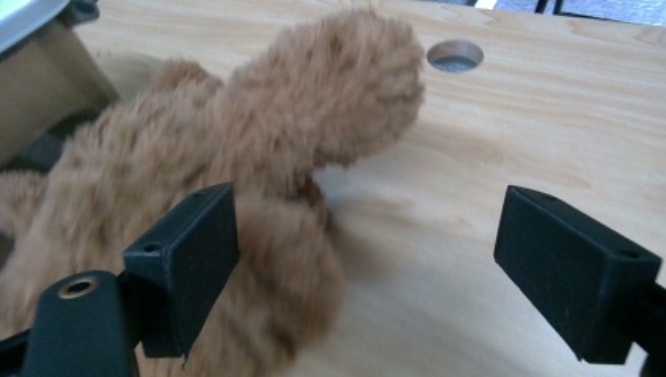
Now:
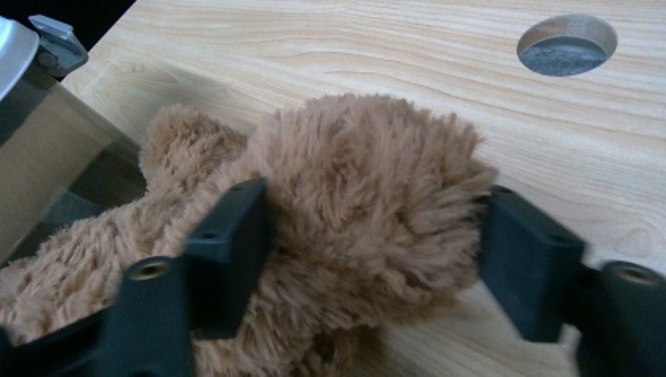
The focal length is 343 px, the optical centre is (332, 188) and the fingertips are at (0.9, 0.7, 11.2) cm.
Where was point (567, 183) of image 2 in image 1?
[458, 129]
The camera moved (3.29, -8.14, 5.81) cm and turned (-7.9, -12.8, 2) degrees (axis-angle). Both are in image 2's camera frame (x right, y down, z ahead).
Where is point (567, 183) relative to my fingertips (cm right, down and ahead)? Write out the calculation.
In image 1: (458, 129)
Lens distortion: small
Corrected for the turn = (458, 129) rotated by (7.9, 12.8, -2) degrees = (558, 62)
Parallax in y = 62 - 183 = -121 px
Pixels from centre = 62 - 188 = -126 px
Depth = (focal length * move down - pixels from centre * move ahead) / parallax = (343 * (-8.14) - (-126) * 5.81) / (-121) = (-2792.02 - (-732.06)) / (-121) = -2059.96 / (-121) = 17.0 cm
Right of the camera: about 11.8 cm
Down from the camera: about -0.3 cm
Offset = (right, down, depth) - fingertips = (11.8, -0.3, 17.0) - (0.9, 0.7, 11.2) = (10.9, -1.0, 5.8) cm
Between the fingers? no
